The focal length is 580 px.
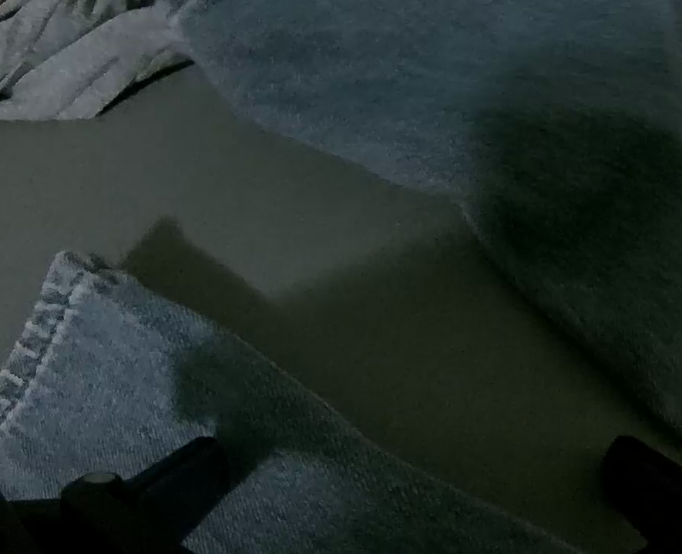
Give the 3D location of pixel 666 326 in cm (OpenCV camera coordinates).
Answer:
(9.1, 1.3, 14.4)

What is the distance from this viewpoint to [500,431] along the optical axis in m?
0.14

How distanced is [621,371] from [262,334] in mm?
103

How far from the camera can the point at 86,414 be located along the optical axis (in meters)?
0.16

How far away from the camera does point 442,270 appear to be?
0.17 m

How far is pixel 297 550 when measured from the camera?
13.3 cm

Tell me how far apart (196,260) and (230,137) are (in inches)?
2.28

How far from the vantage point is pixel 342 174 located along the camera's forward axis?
199 millimetres

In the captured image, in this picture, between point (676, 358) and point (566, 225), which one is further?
point (566, 225)

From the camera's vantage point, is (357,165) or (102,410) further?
(357,165)

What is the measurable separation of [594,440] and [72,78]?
0.25 meters

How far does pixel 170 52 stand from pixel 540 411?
0.20 m

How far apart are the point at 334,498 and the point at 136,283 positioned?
0.311ft

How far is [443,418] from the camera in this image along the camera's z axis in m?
0.15

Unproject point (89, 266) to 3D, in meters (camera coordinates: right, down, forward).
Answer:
(-0.087, -0.004, 0.187)

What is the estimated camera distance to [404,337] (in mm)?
162

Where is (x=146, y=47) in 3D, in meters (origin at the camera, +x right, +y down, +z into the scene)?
(-0.085, -0.099, 0.226)

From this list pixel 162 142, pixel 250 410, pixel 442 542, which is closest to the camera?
pixel 442 542

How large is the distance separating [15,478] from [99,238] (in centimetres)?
9.0

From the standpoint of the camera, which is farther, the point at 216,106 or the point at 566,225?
the point at 216,106

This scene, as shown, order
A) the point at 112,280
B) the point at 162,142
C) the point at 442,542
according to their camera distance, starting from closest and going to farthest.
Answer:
the point at 442,542, the point at 112,280, the point at 162,142

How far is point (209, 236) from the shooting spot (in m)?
0.19

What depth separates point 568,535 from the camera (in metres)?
0.12
